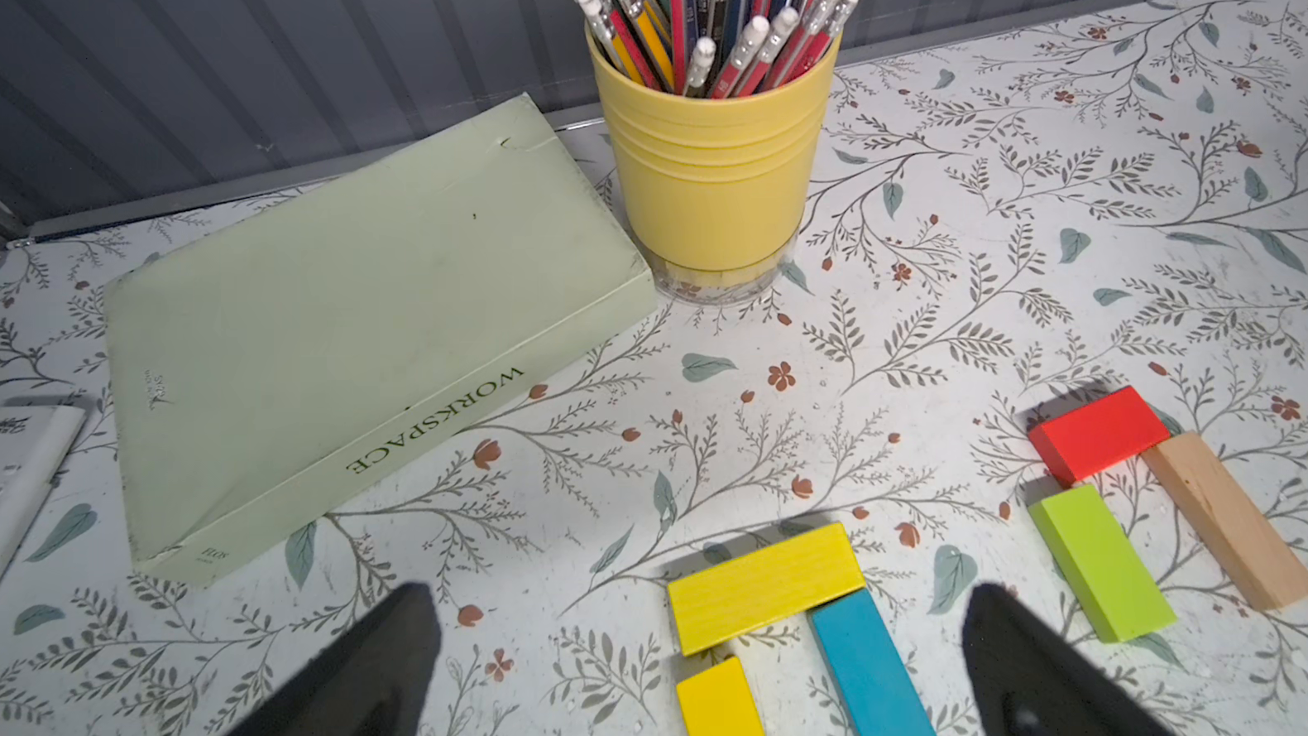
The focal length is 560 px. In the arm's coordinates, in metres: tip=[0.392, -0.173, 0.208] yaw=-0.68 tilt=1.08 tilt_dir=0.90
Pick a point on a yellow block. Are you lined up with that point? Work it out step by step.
Yellow block: at (727, 600)
Where the gripper would land if it went straight down: (702, 670)
Gap right in the image ≈ 0.011 m
Gap up in the image ≈ 0.026 m
Image right, in the arm's axes = (cos(yaw), sin(yaw)) = (cos(-0.68), sin(-0.68)) = (0.778, -0.629)
Image up, in the arm's axes = (-sin(yaw), cos(yaw)) = (0.629, 0.778)
Move = gap right × image right + gap up × image up = 0.011 × (0.778, -0.629) + 0.026 × (0.629, 0.778) = (0.025, 0.013) m
Goal = tip + move = (0.392, -0.173) + (0.025, 0.013) = (0.417, -0.160) m
Distance to move = √(0.025² + 0.013²) = 0.028 m
Lined up (within 0.02 m)? 0.028 ≥ 0.02, so no
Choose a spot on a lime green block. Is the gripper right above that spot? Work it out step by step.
Lime green block: at (1124, 603)
Where the gripper would land if it went straight down: (702, 670)
Gap right in the image ≈ 0.190 m
Gap up in the image ≈ 0.024 m
Image right, in the arm's axes = (cos(yaw), sin(yaw)) = (cos(-0.68), sin(-0.68)) = (0.778, -0.629)
Image up, in the arm's axes = (-sin(yaw), cos(yaw)) = (0.629, 0.778)
Move = gap right × image right + gap up × image up = 0.190 × (0.778, -0.629) + 0.024 × (0.629, 0.778) = (0.163, -0.101) m
Goal = tip + move = (0.392, -0.173) + (0.163, -0.101) = (0.555, -0.274) m
Distance to move = √(0.163² + (-0.101)²) = 0.192 m
Lined up (within 0.02 m)? 0.192 ≥ 0.02, so no
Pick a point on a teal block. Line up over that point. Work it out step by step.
Teal block: at (888, 714)
Where the gripper would land if it went straight down: (702, 670)
Gap right in the image ≈ 0.077 m
Gap up in the image ≈ -0.015 m
Image right, in the arm's axes = (cos(yaw), sin(yaw)) = (cos(-0.68), sin(-0.68)) = (0.778, -0.629)
Image up, in the arm's axes = (-sin(yaw), cos(yaw)) = (0.629, 0.778)
Move = gap right × image right + gap up × image up = 0.077 × (0.778, -0.629) + (-0.015) × (0.629, 0.778) = (0.050, -0.060) m
Goal = tip + move = (0.392, -0.173) + (0.050, -0.060) = (0.442, -0.233) m
Distance to move = √(0.050² + (-0.060)²) = 0.078 m
Lined up already (within 0.02 m)? 0.078 ≥ 0.02, so no
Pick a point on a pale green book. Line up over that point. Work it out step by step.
Pale green book: at (342, 328)
Where the gripper would land if it went straight down: (702, 670)
Gap right in the image ≈ -0.198 m
Gap up in the image ≈ 0.148 m
Image right, in the arm's axes = (cos(yaw), sin(yaw)) = (cos(-0.68), sin(-0.68)) = (0.778, -0.629)
Image up, in the arm's axes = (-sin(yaw), cos(yaw)) = (0.629, 0.778)
Move = gap right × image right + gap up × image up = -0.198 × (0.778, -0.629) + 0.148 × (0.629, 0.778) = (-0.061, 0.240) m
Goal = tip + move = (0.392, -0.173) + (-0.061, 0.240) = (0.331, 0.067) m
Distance to move = √((-0.061)² + 0.240²) = 0.248 m
Lined up already (within 0.02 m)? 0.248 ≥ 0.02, so no
